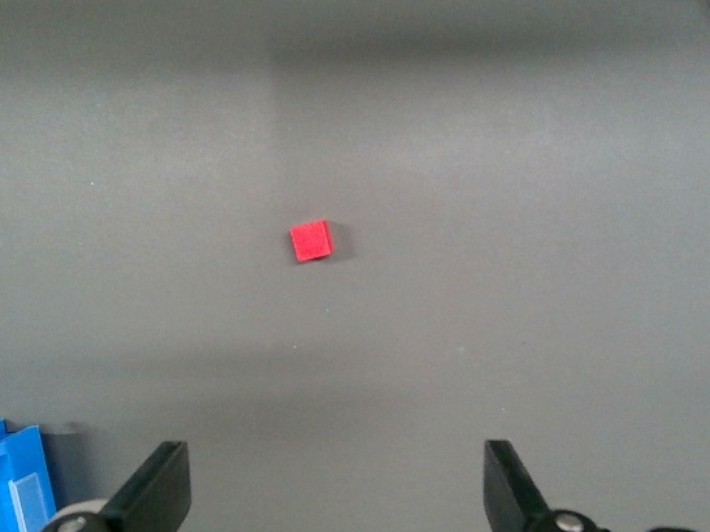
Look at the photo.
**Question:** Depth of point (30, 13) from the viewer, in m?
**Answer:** About 0.556 m.

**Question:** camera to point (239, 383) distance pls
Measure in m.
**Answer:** About 0.588 m.

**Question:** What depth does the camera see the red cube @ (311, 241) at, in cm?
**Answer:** 55.6 cm from the camera.

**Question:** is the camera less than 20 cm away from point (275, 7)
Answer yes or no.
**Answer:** no

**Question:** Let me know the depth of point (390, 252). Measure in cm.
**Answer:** Depth: 56.5 cm.

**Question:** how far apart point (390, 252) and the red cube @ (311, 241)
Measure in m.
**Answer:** Roughly 0.089 m.

